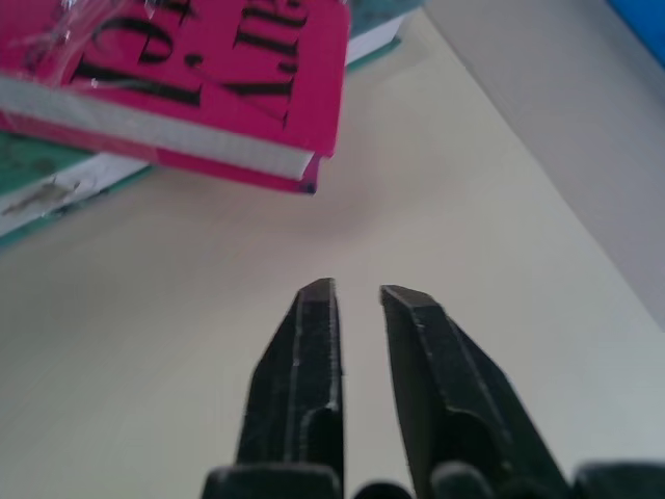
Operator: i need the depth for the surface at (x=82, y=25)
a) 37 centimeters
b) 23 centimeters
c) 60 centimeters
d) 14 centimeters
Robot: d)
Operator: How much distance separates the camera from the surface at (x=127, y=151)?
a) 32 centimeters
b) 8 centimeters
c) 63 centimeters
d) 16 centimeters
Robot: d)
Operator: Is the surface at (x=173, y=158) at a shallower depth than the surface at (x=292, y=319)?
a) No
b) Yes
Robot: a)
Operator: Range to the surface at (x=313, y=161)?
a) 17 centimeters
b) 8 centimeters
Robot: a)
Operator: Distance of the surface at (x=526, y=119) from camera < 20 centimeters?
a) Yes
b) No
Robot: b)
